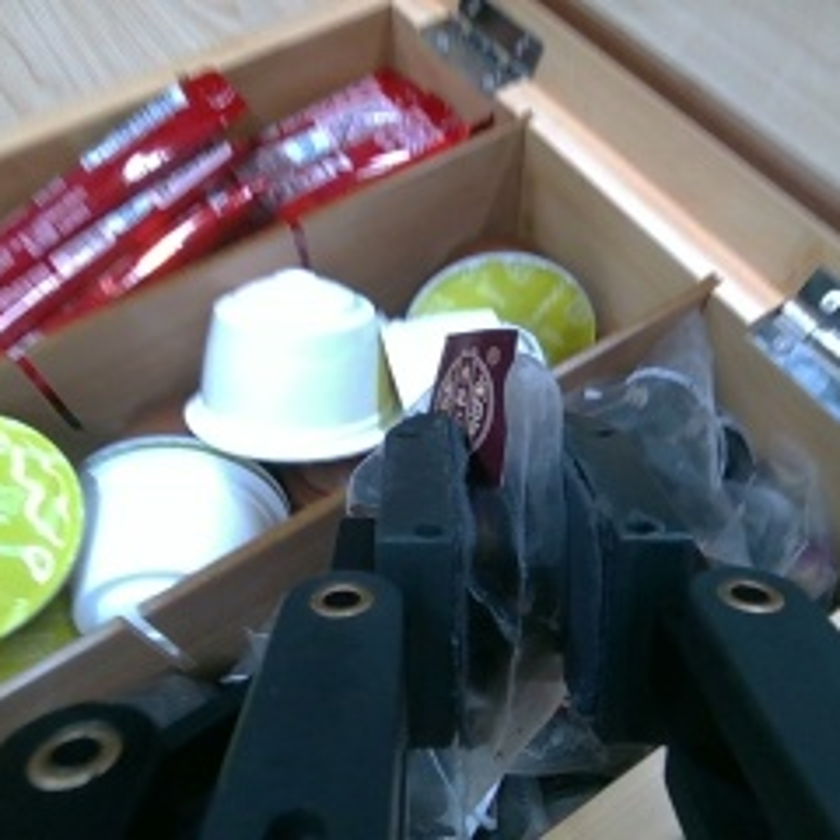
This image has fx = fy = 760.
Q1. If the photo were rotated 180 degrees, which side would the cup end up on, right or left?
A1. right

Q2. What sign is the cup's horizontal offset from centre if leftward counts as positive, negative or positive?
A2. positive

